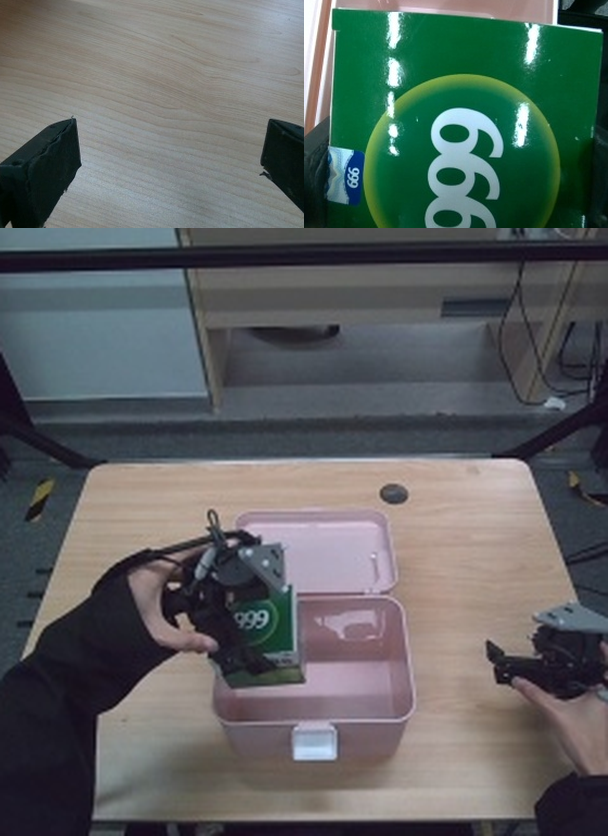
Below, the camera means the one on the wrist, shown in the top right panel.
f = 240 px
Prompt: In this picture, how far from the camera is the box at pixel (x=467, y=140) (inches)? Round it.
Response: Around 3 in

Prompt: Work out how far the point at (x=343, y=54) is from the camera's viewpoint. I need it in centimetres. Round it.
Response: Around 6 cm

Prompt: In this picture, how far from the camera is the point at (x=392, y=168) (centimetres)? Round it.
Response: Around 7 cm

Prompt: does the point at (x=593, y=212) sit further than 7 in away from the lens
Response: No

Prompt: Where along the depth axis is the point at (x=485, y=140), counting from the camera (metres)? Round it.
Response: Around 0.07 m

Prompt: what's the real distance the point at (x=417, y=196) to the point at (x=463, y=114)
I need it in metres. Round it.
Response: Around 0.03 m

